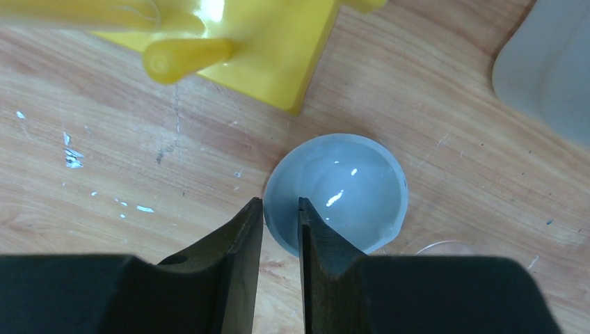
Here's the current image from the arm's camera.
1. What is the depth value of the surface at (495,204)? (in centimeters)
About 16.4cm
2. At what distance from the camera does the surface at (440,237) appear? (in centimeters)
About 17.1cm
3. which one closer to camera, the surface at (249,133) or the surface at (270,245)?
The surface at (249,133)
4. From the camera, how far is the surface at (122,152)? (in centimeters)
About 14.7cm
